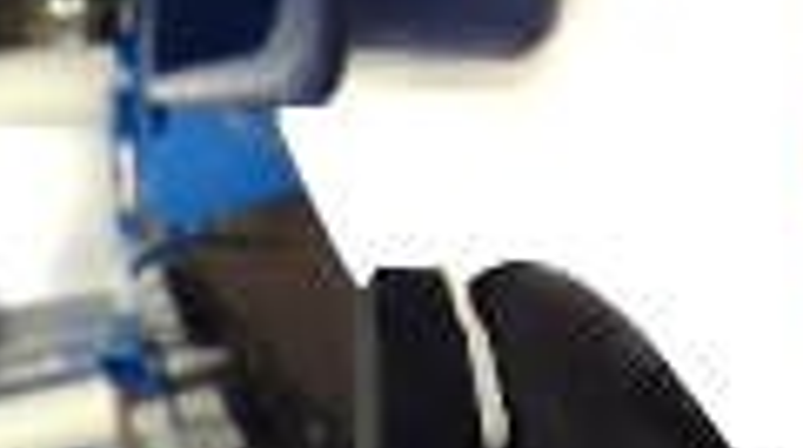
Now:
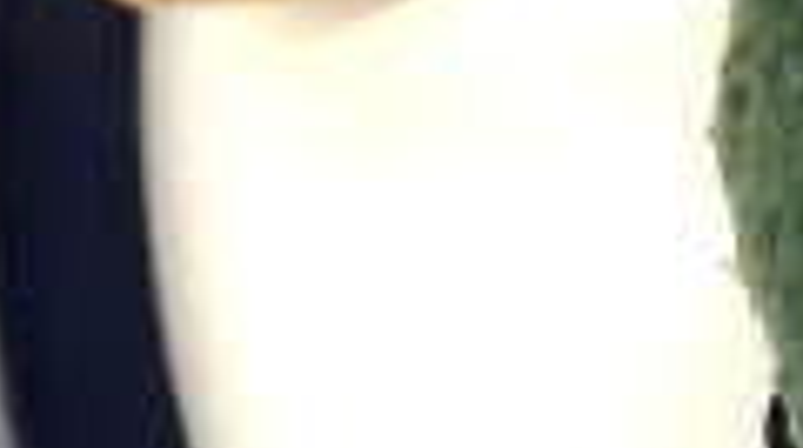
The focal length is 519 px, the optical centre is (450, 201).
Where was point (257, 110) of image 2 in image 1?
out of view
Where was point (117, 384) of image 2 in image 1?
out of view
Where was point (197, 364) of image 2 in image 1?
out of view
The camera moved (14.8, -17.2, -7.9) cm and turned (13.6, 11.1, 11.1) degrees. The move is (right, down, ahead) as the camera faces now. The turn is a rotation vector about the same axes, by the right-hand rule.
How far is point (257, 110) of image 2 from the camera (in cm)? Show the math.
In image 1: out of view, so can't triangulate
Depth ≈ 19.7 cm
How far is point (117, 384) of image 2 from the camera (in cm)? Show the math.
In image 1: out of view, so can't triangulate
Depth ≈ 23.2 cm
